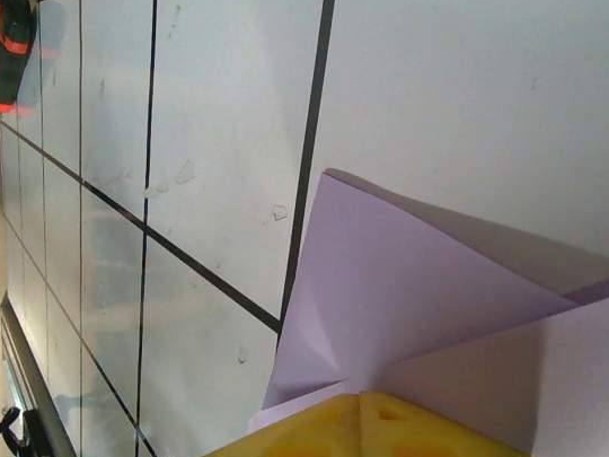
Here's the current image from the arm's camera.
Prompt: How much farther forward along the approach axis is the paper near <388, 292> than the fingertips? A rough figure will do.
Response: 1 centimetre forward.

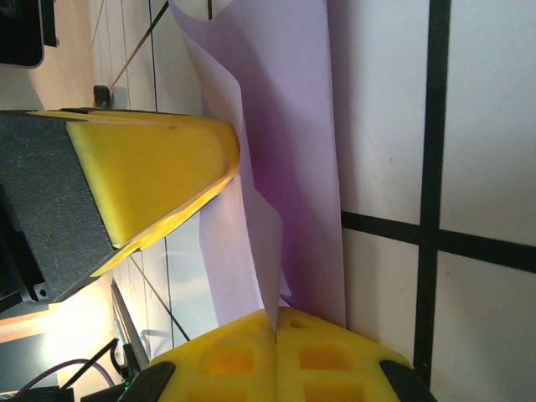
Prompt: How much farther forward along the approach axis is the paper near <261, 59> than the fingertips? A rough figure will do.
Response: 4 centimetres forward.

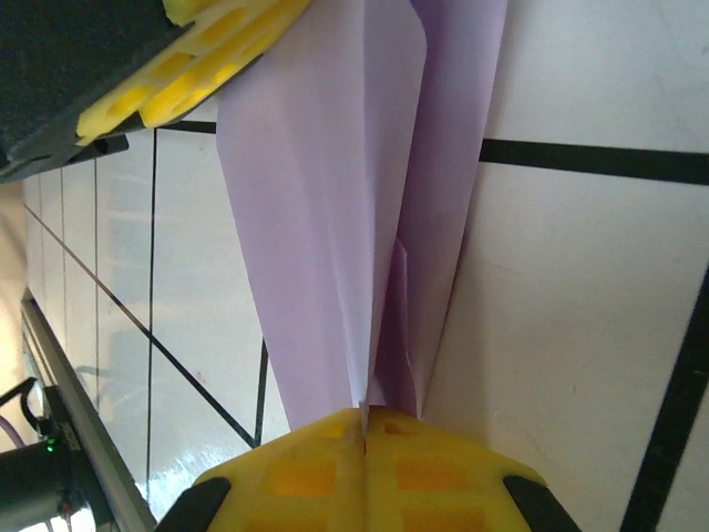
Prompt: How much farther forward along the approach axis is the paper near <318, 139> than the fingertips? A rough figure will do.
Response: 4 centimetres forward.

